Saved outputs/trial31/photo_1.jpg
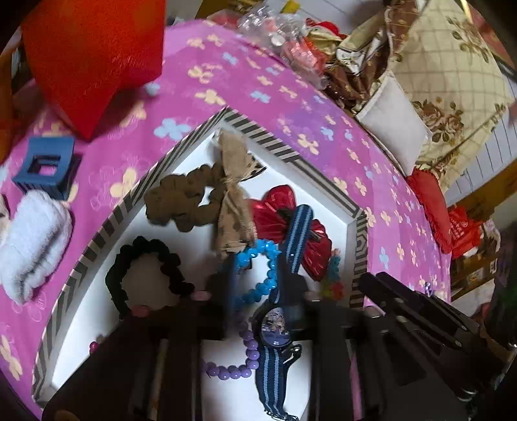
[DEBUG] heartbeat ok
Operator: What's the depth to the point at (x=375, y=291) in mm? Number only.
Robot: 127
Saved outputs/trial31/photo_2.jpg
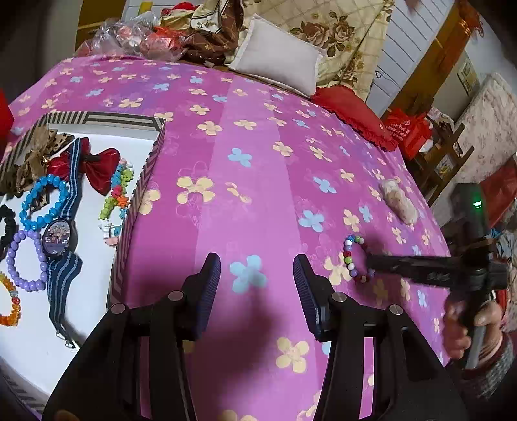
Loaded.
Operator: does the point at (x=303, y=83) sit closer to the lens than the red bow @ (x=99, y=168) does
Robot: no
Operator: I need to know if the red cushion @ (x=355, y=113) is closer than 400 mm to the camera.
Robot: no
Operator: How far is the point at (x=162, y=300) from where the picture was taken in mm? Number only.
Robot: 73
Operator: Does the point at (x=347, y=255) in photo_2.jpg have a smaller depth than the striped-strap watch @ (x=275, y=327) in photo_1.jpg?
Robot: no
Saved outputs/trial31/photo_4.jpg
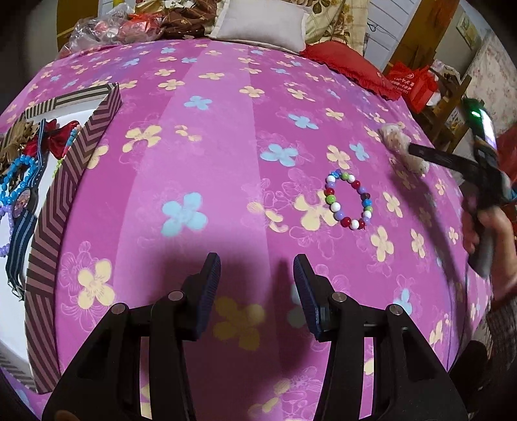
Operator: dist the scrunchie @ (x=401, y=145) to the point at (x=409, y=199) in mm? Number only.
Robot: 118
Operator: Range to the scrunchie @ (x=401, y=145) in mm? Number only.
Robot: 284
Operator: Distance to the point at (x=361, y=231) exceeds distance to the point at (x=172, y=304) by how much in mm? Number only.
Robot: 113
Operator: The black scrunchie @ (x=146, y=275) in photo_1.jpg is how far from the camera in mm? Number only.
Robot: 124
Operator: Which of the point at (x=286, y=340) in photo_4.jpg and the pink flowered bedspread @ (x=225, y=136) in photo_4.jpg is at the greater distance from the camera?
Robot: pink flowered bedspread @ (x=225, y=136) in photo_4.jpg
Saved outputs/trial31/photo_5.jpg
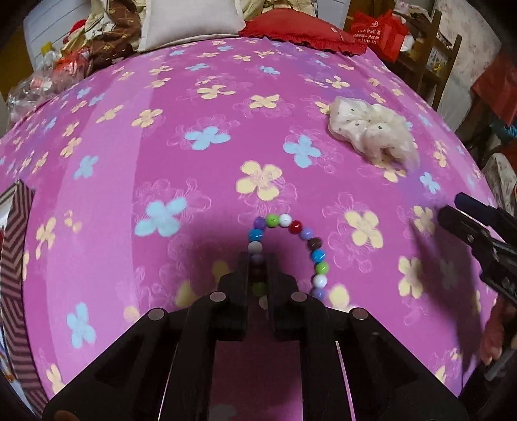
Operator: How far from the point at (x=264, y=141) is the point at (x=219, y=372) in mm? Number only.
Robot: 194
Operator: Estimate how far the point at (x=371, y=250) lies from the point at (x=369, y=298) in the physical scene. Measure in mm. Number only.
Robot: 39
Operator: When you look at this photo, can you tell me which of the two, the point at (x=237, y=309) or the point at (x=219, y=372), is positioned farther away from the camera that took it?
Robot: point at (x=219, y=372)
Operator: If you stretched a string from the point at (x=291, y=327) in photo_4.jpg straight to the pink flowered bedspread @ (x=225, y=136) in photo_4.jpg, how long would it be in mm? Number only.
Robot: 190
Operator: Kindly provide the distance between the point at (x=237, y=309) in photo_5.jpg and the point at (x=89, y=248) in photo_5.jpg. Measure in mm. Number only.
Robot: 140
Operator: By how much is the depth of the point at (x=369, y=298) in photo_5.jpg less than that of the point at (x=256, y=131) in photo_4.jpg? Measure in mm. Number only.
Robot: 98
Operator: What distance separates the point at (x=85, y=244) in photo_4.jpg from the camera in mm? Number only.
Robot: 112
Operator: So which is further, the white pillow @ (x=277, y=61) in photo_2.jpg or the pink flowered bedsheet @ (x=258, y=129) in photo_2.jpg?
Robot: white pillow
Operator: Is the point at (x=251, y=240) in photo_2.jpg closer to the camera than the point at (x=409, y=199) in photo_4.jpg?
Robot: yes
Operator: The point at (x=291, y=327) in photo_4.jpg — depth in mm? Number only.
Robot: 123
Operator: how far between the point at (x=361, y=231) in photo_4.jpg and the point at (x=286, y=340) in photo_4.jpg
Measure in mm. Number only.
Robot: 128
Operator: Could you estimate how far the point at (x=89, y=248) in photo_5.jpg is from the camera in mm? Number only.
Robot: 121
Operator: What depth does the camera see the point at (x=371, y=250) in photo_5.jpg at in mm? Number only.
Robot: 139
